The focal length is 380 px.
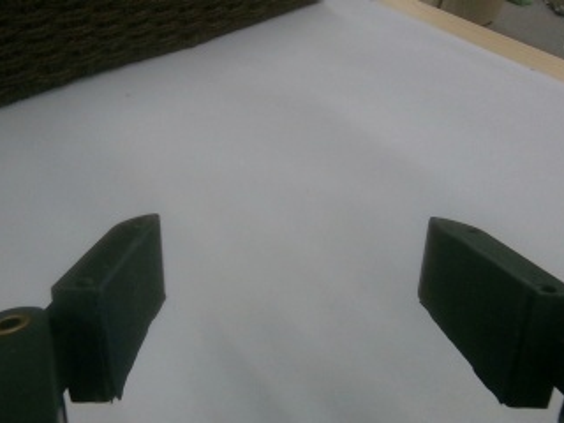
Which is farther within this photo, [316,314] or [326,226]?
[326,226]

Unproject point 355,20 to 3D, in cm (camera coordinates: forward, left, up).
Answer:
(42.7, -8.0, 21.1)

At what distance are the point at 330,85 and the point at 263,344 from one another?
0.777ft

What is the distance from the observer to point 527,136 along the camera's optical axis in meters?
0.305

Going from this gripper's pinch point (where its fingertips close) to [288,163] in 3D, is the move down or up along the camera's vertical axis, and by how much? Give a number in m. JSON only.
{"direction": "up", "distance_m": 0.040}

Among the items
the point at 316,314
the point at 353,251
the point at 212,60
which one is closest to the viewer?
the point at 316,314

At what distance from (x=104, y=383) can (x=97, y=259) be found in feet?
0.076

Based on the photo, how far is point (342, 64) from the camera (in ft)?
1.189

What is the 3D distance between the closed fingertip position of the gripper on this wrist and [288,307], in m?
0.097

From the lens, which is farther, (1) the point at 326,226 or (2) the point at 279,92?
(2) the point at 279,92

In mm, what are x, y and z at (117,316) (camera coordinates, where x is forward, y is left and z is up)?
(70, 31, -20)

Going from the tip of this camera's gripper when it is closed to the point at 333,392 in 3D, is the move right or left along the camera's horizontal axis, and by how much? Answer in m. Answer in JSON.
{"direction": "right", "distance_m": 0.022}

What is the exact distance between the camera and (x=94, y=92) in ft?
1.022

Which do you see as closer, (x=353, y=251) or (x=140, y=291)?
(x=140, y=291)

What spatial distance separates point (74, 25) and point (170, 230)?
0.199m

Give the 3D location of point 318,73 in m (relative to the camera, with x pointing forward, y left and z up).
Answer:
(0.351, -0.032, 0.126)

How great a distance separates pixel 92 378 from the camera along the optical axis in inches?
2.66

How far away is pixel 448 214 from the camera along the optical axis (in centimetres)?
24.8

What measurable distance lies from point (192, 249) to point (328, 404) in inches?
4.22

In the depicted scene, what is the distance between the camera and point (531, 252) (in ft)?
0.759

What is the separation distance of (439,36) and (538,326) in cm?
41.4

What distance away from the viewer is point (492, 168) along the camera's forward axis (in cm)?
27.9

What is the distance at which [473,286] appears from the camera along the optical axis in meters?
0.085

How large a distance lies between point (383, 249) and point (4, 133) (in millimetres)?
282

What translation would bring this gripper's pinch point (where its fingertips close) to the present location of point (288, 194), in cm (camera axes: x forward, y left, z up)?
(13.8, -0.2, 1.7)

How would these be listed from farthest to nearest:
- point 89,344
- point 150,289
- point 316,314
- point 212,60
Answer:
1. point 212,60
2. point 316,314
3. point 150,289
4. point 89,344

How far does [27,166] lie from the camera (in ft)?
0.827
